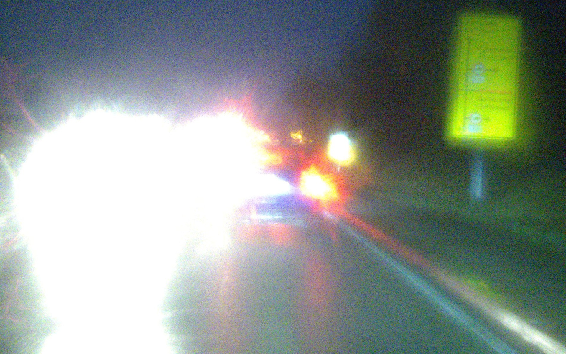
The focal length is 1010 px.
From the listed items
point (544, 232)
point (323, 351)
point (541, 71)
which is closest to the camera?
point (323, 351)

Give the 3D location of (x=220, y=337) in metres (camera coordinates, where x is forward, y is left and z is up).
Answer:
(8.52, 0.52, -1.37)

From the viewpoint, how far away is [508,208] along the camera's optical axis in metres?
24.6

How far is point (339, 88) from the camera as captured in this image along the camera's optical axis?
63821 mm

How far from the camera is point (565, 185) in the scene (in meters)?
24.2

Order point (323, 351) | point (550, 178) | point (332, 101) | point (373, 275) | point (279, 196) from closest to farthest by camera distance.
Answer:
point (323, 351) < point (373, 275) < point (279, 196) < point (550, 178) < point (332, 101)

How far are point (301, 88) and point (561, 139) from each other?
36.4 metres

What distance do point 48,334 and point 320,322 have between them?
2.44 meters

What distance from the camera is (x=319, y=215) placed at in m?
16.7

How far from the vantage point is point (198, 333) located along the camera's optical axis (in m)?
8.65

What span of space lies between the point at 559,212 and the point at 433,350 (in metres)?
15.9

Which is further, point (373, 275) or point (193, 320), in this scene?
point (373, 275)

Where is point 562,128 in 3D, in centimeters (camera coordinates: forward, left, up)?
(2833, -788, 124)

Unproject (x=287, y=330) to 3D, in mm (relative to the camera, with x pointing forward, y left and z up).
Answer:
(8823, -58, -1360)

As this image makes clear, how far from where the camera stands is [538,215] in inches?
922

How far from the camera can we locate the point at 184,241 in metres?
17.3

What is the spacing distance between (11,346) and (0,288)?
3.28 meters

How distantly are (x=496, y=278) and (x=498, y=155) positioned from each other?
676 inches

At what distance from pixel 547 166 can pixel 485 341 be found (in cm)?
2054

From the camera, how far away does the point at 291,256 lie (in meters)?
16.7

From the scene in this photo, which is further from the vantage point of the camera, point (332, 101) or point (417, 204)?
point (332, 101)

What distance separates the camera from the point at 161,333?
345 inches

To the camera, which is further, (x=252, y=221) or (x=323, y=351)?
(x=252, y=221)
